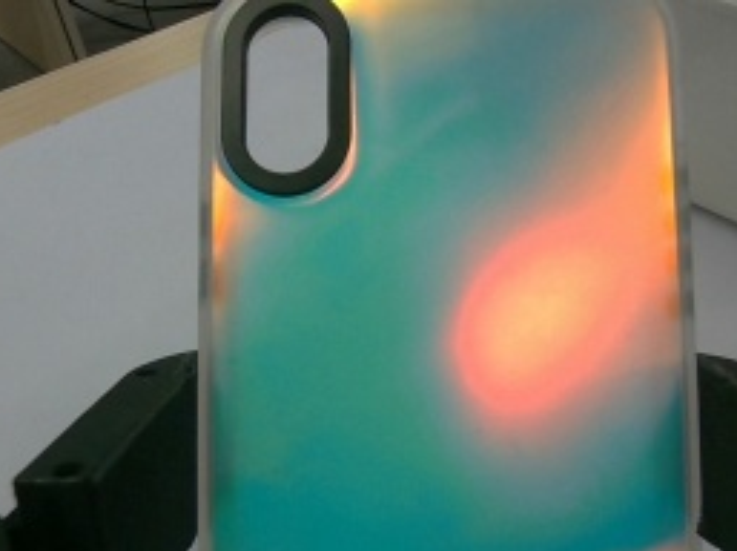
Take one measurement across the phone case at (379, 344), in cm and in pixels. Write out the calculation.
Actual size ≈ 6.2 cm
Endpoints: (202, 344), (686, 344)
Size in the image = 686 - 202 = 484 px
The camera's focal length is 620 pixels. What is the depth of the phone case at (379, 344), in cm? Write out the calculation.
Distance from the camera = focal length · actual size / size in the image = 620 · 6.2 / 484 = 7.9 cm
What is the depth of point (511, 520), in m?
0.077
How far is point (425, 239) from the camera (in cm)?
7.9
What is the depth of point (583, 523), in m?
0.079
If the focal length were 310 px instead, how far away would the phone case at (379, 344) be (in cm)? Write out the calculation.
Distance from the camera = focal length · actual size / size in the image = 310 · 6.2 / 484 = 4.0 cm
